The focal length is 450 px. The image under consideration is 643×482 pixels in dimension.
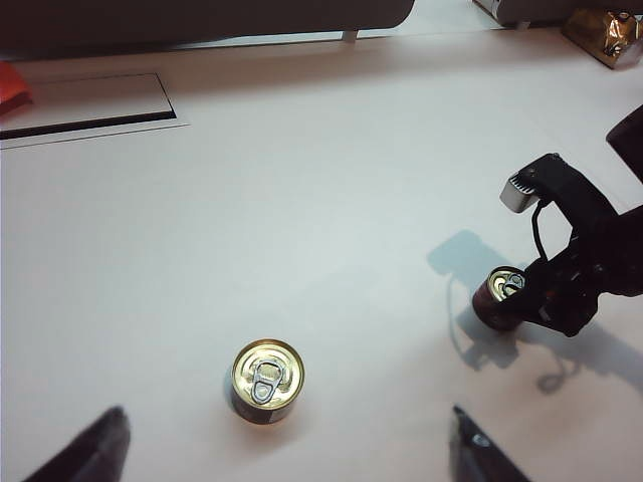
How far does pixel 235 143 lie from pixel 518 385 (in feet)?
1.311

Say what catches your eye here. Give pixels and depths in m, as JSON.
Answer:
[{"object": "gold pull-tab lid", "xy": [268, 377], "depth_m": 0.337}]

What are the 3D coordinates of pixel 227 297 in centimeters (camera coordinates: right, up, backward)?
(-9.3, -5.1, -41.5)

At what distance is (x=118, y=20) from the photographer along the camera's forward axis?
21.90 inches

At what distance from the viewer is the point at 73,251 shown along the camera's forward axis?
41.3cm

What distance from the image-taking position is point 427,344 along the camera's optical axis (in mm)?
427

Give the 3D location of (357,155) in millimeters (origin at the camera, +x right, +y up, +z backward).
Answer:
(34, 111, -578)

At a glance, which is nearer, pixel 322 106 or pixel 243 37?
pixel 322 106

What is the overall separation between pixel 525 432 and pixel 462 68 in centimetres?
59.5

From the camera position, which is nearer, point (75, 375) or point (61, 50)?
point (75, 375)

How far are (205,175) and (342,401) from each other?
28.3 centimetres

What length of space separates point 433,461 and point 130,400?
0.240 meters

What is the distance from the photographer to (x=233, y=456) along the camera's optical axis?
13.25 inches

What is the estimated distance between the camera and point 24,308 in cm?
37.2

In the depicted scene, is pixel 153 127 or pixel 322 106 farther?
pixel 322 106

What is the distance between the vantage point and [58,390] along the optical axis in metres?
0.340

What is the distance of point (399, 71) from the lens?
28.54 inches

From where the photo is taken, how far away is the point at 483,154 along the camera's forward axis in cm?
63.4
